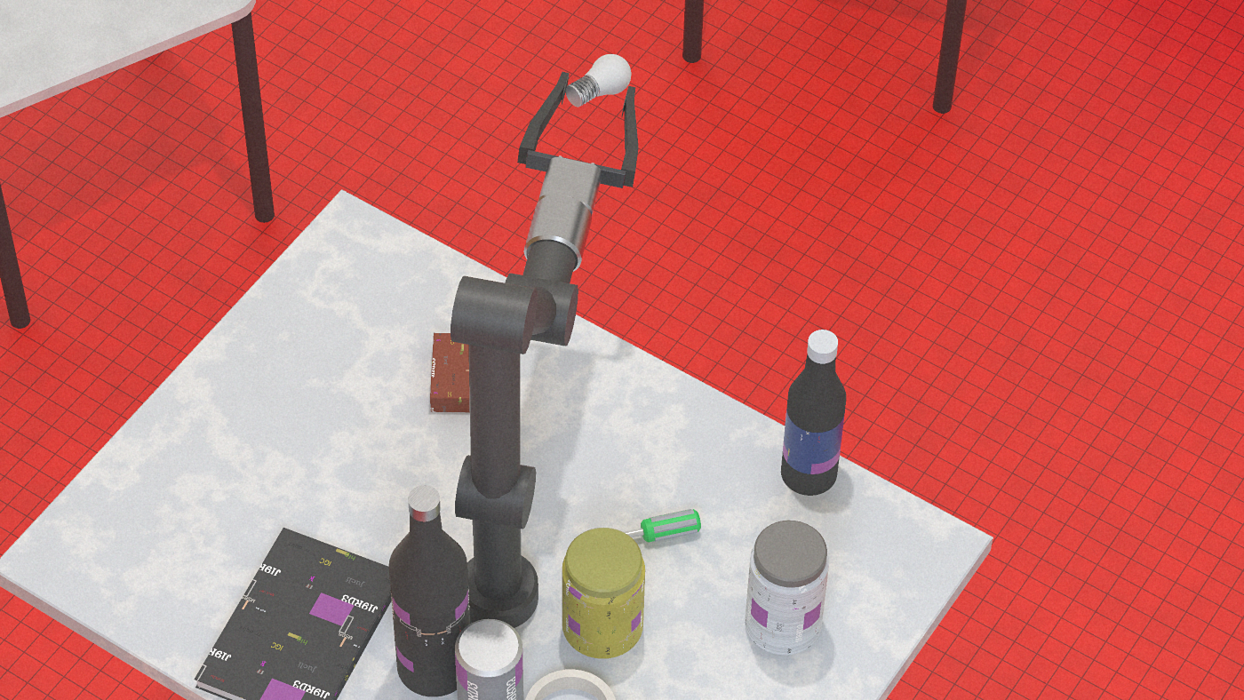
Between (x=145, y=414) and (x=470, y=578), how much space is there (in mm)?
423

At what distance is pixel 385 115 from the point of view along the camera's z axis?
184.99 inches

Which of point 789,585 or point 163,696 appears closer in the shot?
point 789,585

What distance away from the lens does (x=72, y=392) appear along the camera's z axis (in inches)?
172.90

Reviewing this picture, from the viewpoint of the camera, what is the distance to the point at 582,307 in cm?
449.1

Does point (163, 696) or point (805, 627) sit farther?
point (163, 696)

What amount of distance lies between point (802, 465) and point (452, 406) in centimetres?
38.5

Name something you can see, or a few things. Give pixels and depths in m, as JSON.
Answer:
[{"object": "bulb", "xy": [601, 80], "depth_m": 3.331}]

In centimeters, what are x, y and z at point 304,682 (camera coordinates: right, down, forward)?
(-31.9, 33.4, 321.2)

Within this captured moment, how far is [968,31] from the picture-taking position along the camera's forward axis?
481.4 cm

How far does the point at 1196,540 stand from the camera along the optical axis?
168.20 inches

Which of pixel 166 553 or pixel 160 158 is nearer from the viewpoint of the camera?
pixel 166 553

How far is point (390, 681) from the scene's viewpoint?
323.3 cm

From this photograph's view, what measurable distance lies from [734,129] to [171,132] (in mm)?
823

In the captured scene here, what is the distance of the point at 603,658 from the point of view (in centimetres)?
324.6

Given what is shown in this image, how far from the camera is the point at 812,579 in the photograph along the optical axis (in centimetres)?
315.6

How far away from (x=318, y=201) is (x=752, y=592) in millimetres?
1576

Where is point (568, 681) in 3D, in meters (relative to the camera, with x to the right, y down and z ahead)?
(-0.054, 0.334, 3.219)
